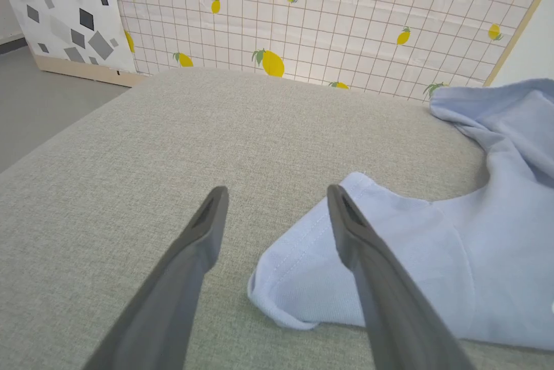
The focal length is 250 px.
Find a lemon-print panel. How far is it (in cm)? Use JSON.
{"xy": [351, 31], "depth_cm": 75.3}
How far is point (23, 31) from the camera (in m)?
1.01
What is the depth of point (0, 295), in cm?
13.8
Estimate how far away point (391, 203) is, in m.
0.19
